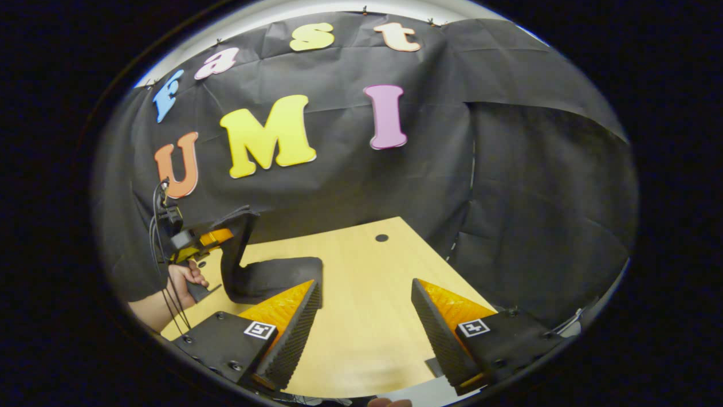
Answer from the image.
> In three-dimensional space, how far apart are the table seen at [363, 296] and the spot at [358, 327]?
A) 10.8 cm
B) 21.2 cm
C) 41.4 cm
A
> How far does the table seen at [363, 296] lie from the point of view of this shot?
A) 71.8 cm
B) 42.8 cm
B
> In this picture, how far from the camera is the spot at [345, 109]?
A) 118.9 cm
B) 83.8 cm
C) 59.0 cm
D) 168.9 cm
C
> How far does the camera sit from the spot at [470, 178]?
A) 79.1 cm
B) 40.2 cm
A
